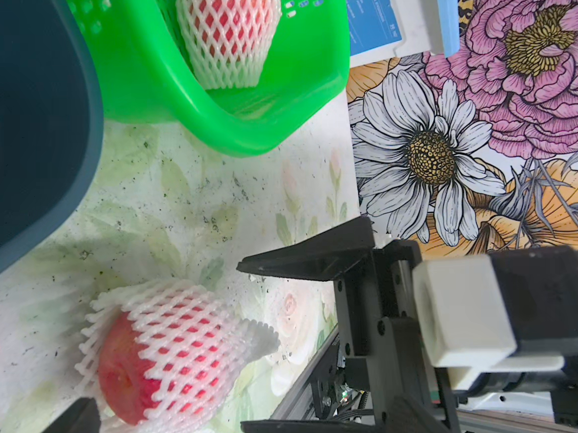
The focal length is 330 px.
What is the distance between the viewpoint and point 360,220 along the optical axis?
0.211 m

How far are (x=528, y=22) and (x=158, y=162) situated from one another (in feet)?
2.218

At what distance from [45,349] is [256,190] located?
0.224m

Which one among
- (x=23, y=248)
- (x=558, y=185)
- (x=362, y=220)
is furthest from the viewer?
(x=558, y=185)

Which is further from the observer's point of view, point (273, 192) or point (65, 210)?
point (273, 192)

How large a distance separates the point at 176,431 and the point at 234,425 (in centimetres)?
13.5

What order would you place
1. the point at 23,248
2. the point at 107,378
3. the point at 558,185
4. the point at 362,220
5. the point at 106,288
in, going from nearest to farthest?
1. the point at 23,248
2. the point at 107,378
3. the point at 106,288
4. the point at 362,220
5. the point at 558,185

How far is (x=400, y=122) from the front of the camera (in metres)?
0.717

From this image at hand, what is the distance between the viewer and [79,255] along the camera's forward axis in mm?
164

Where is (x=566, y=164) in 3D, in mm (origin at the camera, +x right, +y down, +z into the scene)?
(458, -80, 624)

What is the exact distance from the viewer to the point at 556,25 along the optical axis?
0.603 metres

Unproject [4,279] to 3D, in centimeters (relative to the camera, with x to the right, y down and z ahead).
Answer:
(-12.6, 2.6, 13.2)

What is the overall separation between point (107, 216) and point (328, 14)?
0.244m

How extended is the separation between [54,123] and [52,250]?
6.7 cm

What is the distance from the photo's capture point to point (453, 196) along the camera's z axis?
698mm

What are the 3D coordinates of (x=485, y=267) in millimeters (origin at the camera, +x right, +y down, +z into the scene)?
(65, 16, 121)

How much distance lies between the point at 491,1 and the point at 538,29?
0.285 feet

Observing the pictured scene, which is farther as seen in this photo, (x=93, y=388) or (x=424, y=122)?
(x=424, y=122)

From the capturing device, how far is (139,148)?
207 mm

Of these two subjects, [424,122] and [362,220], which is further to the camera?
[424,122]

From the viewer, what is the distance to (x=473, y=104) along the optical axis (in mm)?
664

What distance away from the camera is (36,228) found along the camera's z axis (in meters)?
0.090

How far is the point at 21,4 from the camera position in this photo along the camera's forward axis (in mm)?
104
